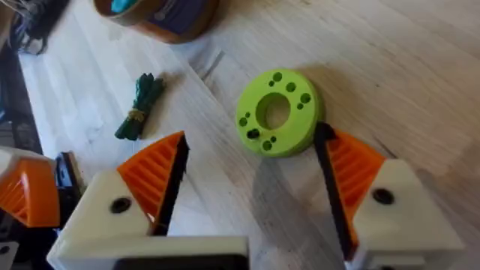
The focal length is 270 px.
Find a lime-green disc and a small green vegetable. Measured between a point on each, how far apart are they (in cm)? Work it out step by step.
Lime-green disc: at (296, 120), depth ≈ 26.5 cm
Small green vegetable: at (139, 106), depth ≈ 39.3 cm
Difference in the image plane ≈ 20.2 cm
Depth difference = 39.3 - 26.5 = 12.8 cm
Total distance = sqrt(difference in the image plane^2 + depth difference^2) = sqrt(20.2^2 + 12.8^2) = 23.9 cm
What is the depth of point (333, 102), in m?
0.271
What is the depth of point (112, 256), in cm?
10.6
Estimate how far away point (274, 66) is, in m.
0.318
